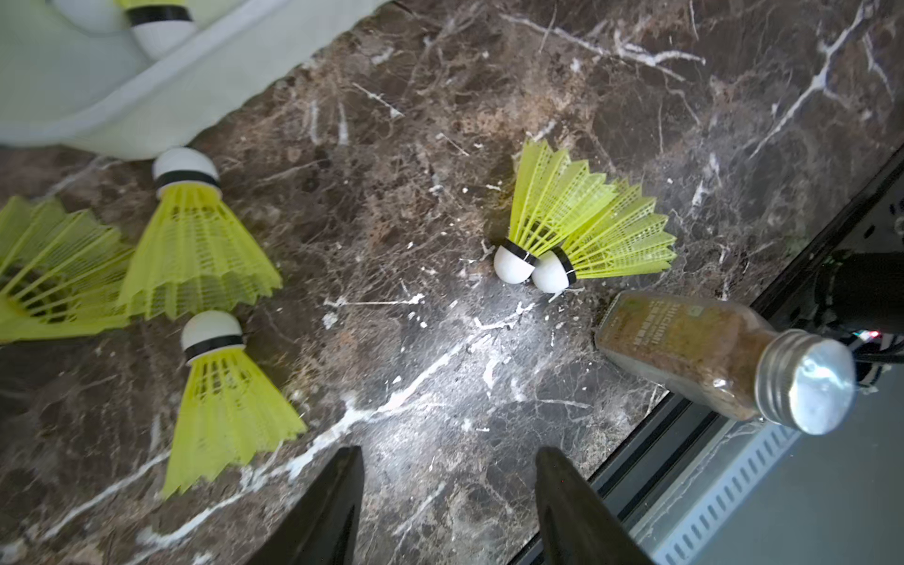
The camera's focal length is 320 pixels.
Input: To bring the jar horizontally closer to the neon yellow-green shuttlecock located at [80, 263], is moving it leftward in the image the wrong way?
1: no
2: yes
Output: 1
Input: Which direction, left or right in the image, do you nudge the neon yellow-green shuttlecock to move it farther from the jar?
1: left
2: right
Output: 1
